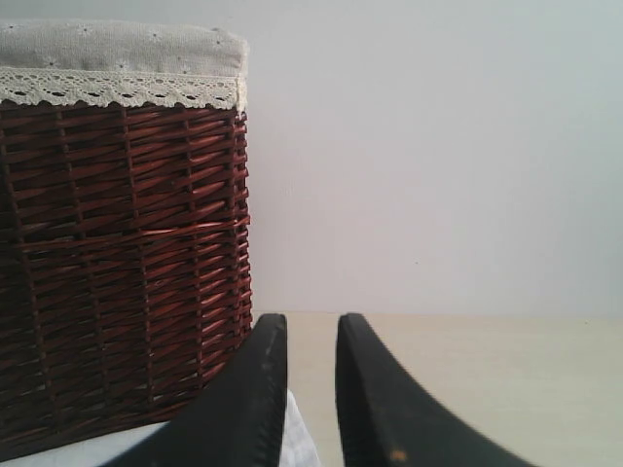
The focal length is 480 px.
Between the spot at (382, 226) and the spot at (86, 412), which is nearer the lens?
The spot at (86, 412)

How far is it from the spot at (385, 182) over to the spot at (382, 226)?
About 2.3 inches

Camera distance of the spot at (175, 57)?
About 12.7 inches

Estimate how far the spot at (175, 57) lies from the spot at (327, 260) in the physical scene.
About 14.7 inches

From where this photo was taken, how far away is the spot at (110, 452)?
About 14.4 inches

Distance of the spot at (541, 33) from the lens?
About 20.8 inches

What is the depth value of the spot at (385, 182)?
About 23.4 inches

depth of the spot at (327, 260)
About 25.0 inches

